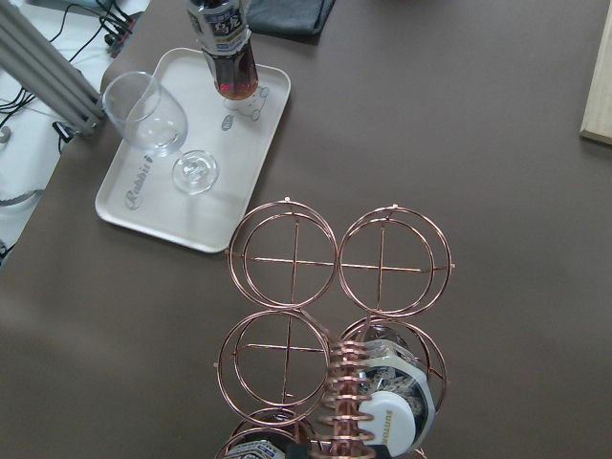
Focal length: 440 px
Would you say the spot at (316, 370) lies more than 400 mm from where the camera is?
Yes
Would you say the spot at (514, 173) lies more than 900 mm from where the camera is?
No
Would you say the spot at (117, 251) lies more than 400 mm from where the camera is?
Yes
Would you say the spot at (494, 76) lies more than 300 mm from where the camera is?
Yes
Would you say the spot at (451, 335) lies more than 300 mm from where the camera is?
Yes
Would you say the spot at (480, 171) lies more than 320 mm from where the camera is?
Yes
